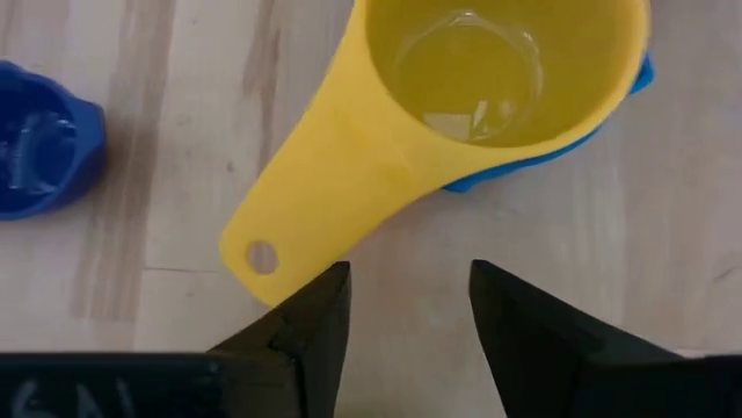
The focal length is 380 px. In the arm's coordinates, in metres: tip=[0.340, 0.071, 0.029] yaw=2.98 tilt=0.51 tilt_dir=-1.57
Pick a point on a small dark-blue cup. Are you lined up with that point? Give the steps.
Small dark-blue cup: at (52, 125)
Spot straight below the gripper: (409, 274)
Gap right in the picture ~ -0.139 m
Gap up in the picture ~ 0.055 m
Picture right, in the arm's axes = (cos(yaw), sin(yaw)) = (cos(2.98), sin(2.98)) = (-0.987, 0.161)
Picture up, in the arm's axes = (-sin(yaw), cos(yaw)) = (-0.161, -0.987)
Move = gap right * picture right + gap up * picture up = -0.139 * (-0.987, 0.161) + 0.055 * (-0.161, -0.987) = (0.128, -0.077) m
Goal = tip + move = (0.340, 0.071) + (0.128, -0.077) = (0.468, -0.006) m
Length of the move = sqrt(0.128**2 + (-0.077)**2) = 0.149 m
Lined up (within 0.02 m)? 0.149 >= 0.02, so no
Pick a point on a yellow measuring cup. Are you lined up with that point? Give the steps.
Yellow measuring cup: at (470, 85)
Spot straight below the gripper: (409, 274)
Gap right in the picture ~ 0.024 m
Gap up in the picture ~ 0.071 m
Picture right, in the arm's axes = (cos(yaw), sin(yaw)) = (cos(2.98), sin(2.98)) = (-0.987, 0.161)
Picture up, in the arm's axes = (-sin(yaw), cos(yaw)) = (-0.161, -0.987)
Move = gap right * picture right + gap up * picture up = 0.024 * (-0.987, 0.161) + 0.071 * (-0.161, -0.987) = (-0.035, -0.066) m
Goal = tip + move = (0.340, 0.071) + (-0.035, -0.066) = (0.305, 0.005) m
Length of the move = sqrt((-0.035)**2 + (-0.066)**2) = 0.075 m
Lined up (within 0.02 m)? 0.075 >= 0.02, so no
